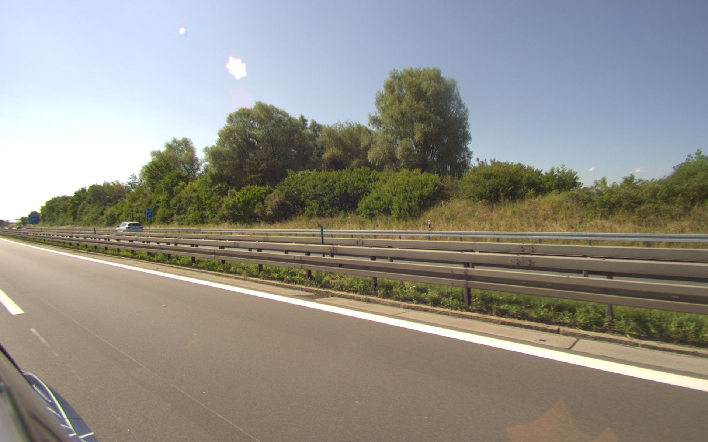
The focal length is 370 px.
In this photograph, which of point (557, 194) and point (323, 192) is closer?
point (557, 194)

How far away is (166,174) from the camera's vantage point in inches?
2703

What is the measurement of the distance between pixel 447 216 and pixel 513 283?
21986 millimetres

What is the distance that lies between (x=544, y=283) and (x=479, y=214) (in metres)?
21.2

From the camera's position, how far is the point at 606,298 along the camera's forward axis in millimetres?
4638

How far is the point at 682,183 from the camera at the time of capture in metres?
18.9

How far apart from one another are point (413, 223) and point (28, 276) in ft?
73.3

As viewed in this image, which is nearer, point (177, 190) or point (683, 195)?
point (683, 195)

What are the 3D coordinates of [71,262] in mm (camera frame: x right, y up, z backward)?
(-11740, -1743, -15613)

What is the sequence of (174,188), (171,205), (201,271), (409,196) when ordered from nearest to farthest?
(201,271) → (409,196) → (171,205) → (174,188)

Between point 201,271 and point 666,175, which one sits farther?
point 666,175

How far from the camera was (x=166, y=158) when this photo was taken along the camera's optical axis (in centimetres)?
7332

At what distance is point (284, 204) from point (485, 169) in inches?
863

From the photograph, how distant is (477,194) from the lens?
27.0 meters

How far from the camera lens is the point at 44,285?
9.12m

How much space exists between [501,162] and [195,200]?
42.3 metres

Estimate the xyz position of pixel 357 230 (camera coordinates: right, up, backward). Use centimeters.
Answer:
(74, -85, -2946)

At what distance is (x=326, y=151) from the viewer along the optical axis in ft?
190

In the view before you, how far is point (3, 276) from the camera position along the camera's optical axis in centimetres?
1094

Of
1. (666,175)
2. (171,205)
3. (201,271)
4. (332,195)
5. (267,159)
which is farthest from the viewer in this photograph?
(171,205)

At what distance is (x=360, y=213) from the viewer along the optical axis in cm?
3373

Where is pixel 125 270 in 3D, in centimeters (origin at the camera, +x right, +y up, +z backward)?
(-726, -161, -1195)

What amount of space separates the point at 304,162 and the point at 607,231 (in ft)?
144
